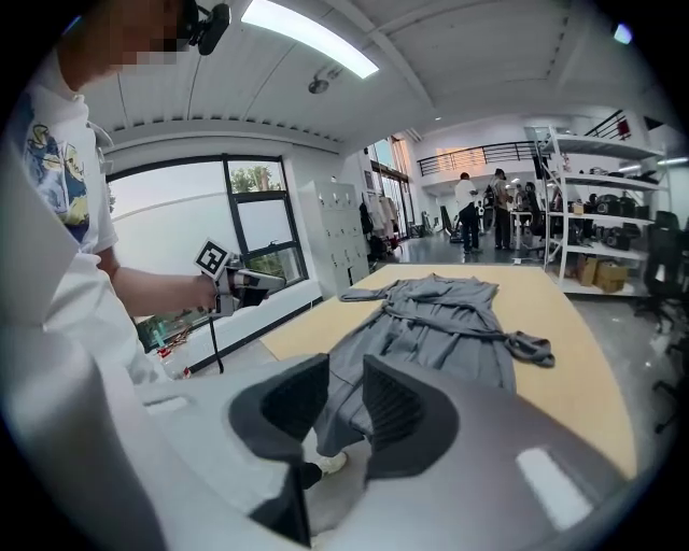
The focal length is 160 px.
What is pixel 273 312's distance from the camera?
7.173ft

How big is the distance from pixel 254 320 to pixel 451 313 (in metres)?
2.24

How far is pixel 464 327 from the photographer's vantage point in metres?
0.37

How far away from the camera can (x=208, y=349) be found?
4.935ft

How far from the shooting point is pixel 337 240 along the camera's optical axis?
2.41m

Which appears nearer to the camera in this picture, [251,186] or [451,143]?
[251,186]

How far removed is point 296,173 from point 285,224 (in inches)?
33.14

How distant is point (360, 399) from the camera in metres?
0.27

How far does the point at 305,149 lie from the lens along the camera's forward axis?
233.9 cm

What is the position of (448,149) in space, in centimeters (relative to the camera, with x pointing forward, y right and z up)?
(523.3, 437.9, 549.9)

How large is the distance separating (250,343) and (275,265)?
4.081ft

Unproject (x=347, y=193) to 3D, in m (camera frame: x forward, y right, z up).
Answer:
(2.514, 0.007, 1.382)

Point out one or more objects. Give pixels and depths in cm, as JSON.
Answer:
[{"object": "robe", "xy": [432, 324], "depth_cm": 42.4}]

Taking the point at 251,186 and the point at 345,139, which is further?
the point at 345,139

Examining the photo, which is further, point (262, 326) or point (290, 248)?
point (290, 248)

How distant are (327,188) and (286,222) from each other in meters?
0.88

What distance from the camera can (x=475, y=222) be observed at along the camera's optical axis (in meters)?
2.67

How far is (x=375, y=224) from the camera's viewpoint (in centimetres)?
334.5
